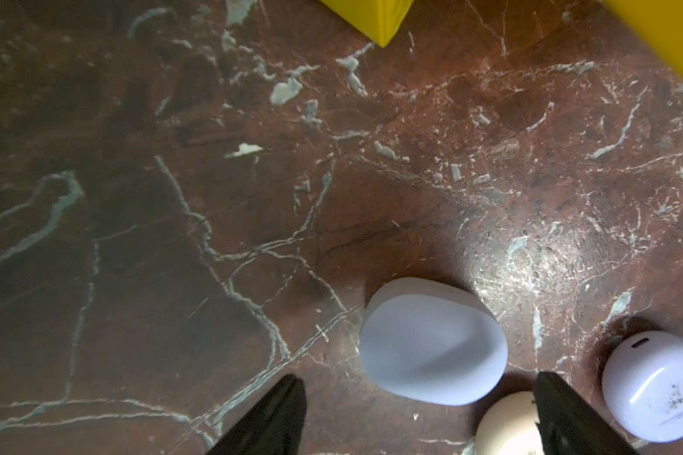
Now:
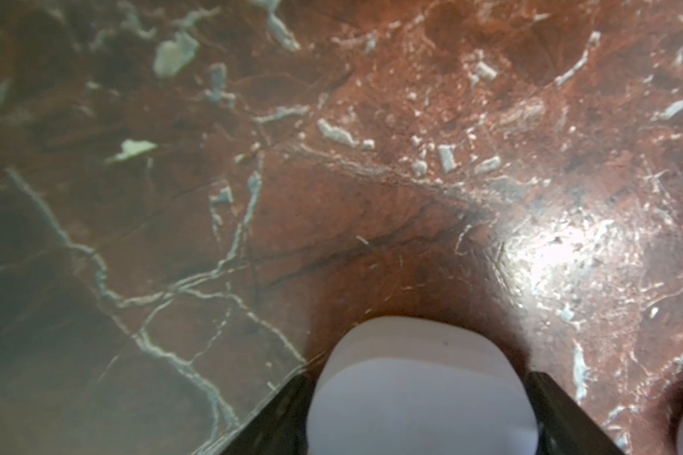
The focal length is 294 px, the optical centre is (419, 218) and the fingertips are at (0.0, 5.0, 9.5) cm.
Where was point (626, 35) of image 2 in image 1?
[570, 105]
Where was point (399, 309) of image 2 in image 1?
[416, 274]
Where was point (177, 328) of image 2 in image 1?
[255, 279]
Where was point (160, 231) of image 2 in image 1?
[255, 207]
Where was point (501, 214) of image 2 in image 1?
[488, 212]
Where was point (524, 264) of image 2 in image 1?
[502, 248]
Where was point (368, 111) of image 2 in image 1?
[407, 138]
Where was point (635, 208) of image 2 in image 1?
[575, 214]
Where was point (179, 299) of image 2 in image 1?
[260, 258]
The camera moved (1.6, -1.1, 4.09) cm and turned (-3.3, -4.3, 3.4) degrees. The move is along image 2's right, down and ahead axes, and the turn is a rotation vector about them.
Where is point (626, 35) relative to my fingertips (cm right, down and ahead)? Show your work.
Match in image 1: (570, 105)
Lens distortion: small
Without the rotation = (570, 105) rotated by (3.3, 4.3, -3.4) degrees = (595, 70)
Shift in y = 70 - 35 = 35 px
Pixels from centre = 70 - 218 = -148 px
Depth = (focal length × move down - pixels from centre × move ahead) / shift = (294 × (-1.1) - (-148) × 4.09) / 35 = (-323.4 - (-605.32)) / 35 = 281.92 / 35 = 8.1 cm
Right of the camera ≈ 5.7 cm
Down from the camera ≈ -4.7 cm
From the fingertips = (right, down, depth) - fingertips = (5.7, -4.7, 8.1) - (0.0, 5.0, 9.5) = (5.7, -9.7, -1.4) cm
If I closed now, would that point be between the fingertips? no
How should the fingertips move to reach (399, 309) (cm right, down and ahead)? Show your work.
Match in image 1: (416, 274)
Lens distortion: small
Without the rotation = (416, 274) rotated by (3.3, 4.3, -3.4) degrees = (441, 256)
Shift in y = 256 - 309 = -53 px
Pixels from centre = 256 - 218 = 38 px
Depth = (focal length × move down - pixels from centre × move ahead) / shift = (294 × (-1.1) - 38 × 4.09) / (-53) = (-323.4 - 155.42) / (-53) = -478.82 / (-53) = 9.0 cm
Right of the camera ≈ -0.6 cm
Down from the camera ≈ 2.6 cm
From the fingertips = (right, down, depth) - fingertips = (-0.6, 2.6, 9.0) - (0.0, 5.0, 9.5) = (-0.6, -2.4, -0.5) cm
If I closed now, would that point be between the fingertips? no
